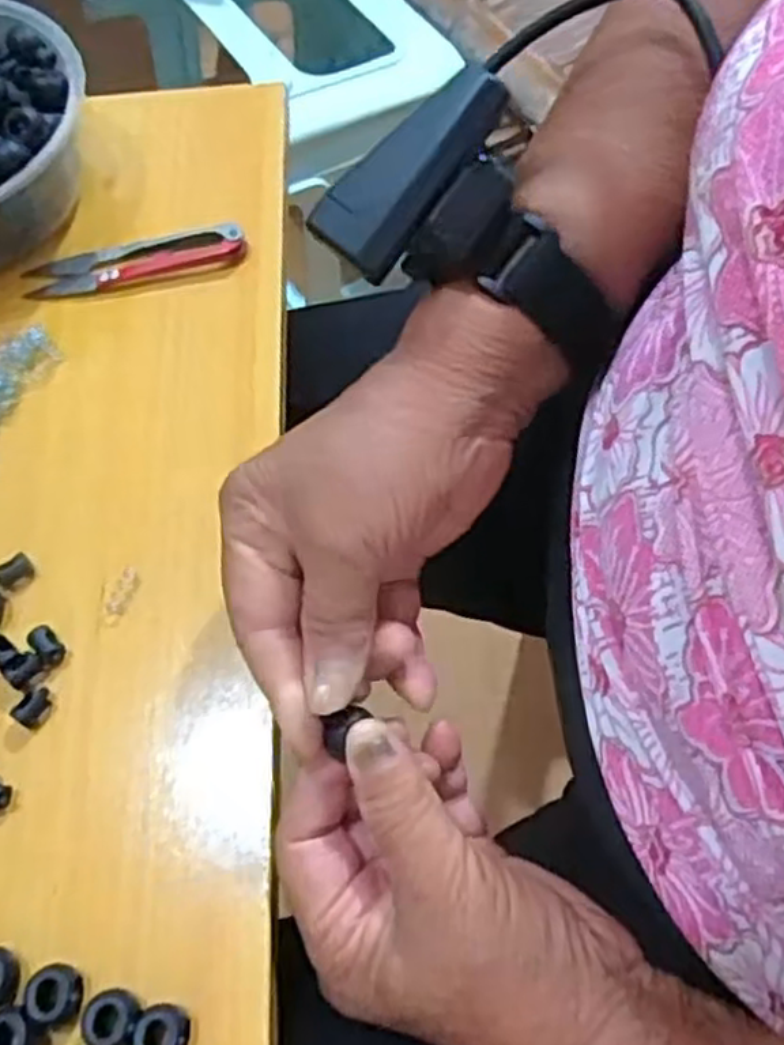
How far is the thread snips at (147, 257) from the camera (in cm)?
42.7
